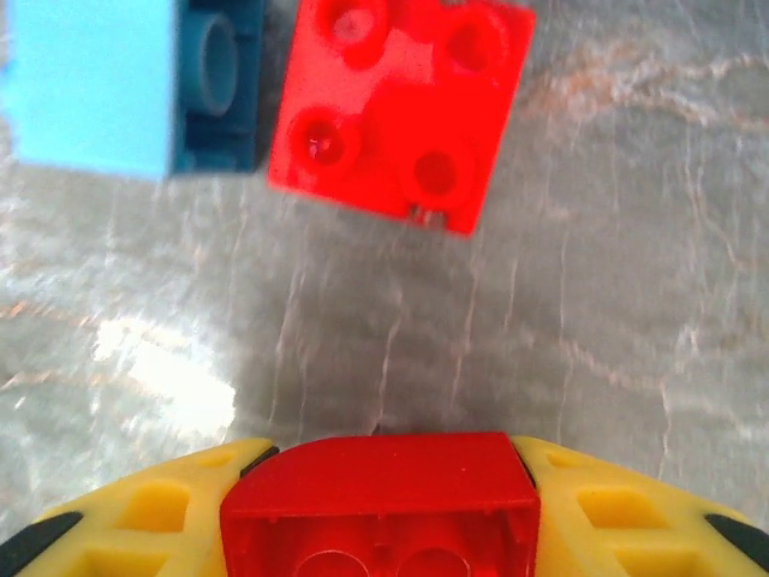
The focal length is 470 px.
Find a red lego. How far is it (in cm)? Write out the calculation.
Pixel: (399, 90)
Edge pixels: (287, 72), (505, 123)
Size in pixels = √((505 − 287)² + (123 − 72)²) = 224 px
Real size ≈ 3.1 cm
Distance = focal length × real size / size in pixels = 470 × 3.1 / 224 = 6.5 cm
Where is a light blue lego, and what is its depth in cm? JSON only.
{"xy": [118, 87], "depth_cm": 5.4}
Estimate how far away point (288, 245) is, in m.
0.09
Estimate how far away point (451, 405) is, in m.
0.10
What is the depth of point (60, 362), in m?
0.10
